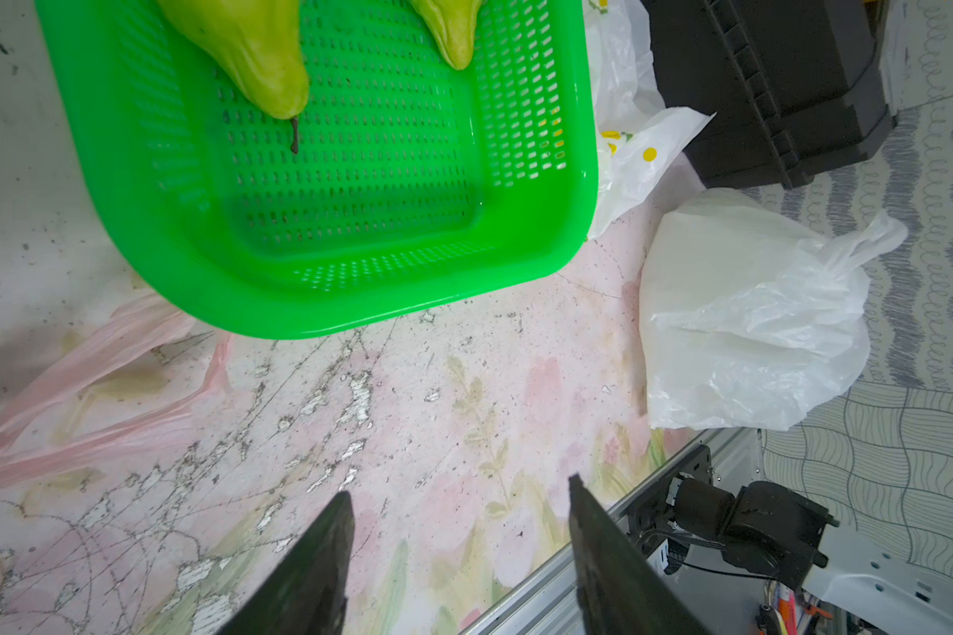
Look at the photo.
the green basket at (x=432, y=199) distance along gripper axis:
0.234 m
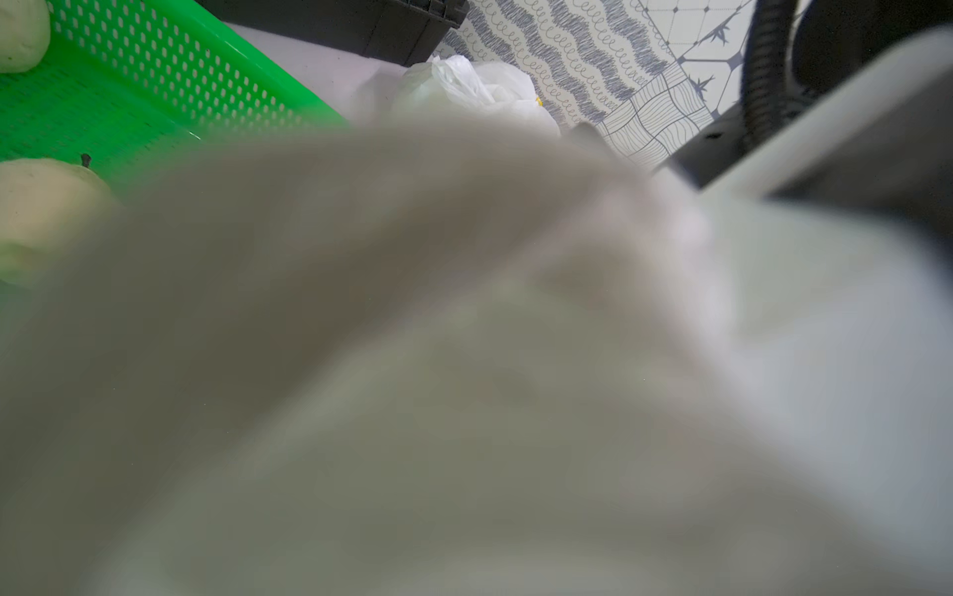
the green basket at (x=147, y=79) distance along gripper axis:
0.264 m
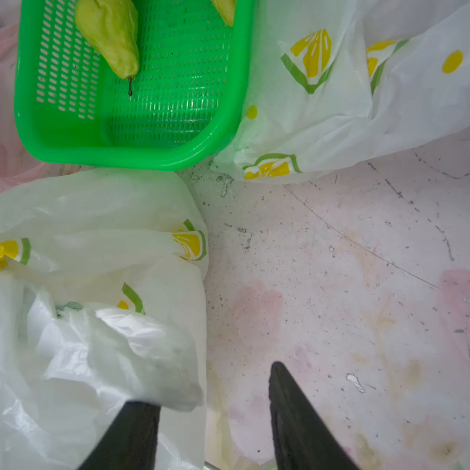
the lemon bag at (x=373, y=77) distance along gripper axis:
0.157 m
